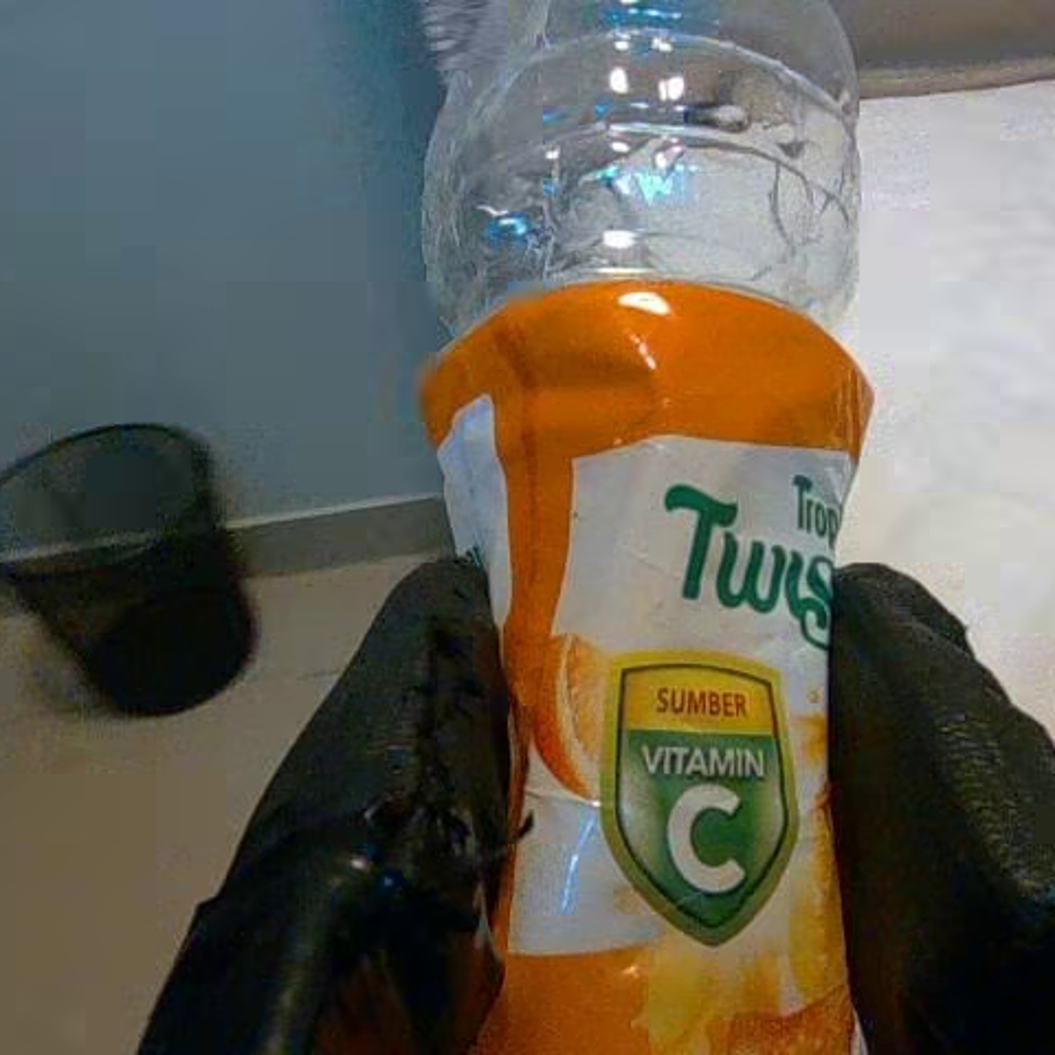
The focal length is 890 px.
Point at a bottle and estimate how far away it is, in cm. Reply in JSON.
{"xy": [645, 405], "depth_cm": 7.5}
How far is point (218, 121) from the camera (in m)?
0.823
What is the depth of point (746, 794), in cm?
7.1
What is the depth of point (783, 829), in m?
0.072
